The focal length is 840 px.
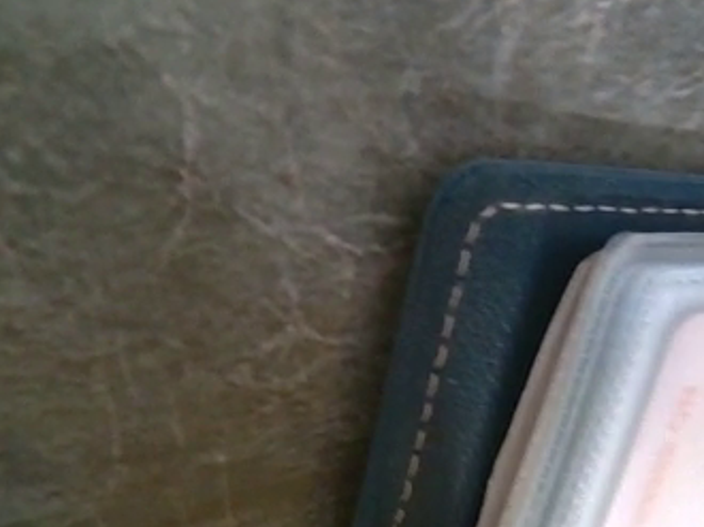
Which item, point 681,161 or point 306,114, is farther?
point 681,161

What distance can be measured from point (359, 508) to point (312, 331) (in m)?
0.021

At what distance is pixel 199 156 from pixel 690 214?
52 millimetres

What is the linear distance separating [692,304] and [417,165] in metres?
0.032

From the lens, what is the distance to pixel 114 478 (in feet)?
0.231

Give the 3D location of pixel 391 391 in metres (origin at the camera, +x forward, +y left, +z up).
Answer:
(0.077, -0.004, -0.012)

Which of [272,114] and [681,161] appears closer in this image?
[272,114]

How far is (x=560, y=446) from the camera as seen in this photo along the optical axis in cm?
8.4

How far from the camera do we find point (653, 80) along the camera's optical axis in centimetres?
7.9

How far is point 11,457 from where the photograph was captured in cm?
6.6

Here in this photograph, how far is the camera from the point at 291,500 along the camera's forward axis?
80 mm

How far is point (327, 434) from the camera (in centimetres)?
7.9

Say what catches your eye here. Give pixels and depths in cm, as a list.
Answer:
- holder (449, 357): 7.6 cm

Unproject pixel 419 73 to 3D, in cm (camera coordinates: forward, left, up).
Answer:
(6.8, -0.5, 1.5)

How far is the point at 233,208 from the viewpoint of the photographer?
65 mm

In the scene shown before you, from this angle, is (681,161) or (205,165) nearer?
(205,165)

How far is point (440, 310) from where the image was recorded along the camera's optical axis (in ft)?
0.242

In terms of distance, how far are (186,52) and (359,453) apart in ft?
0.135
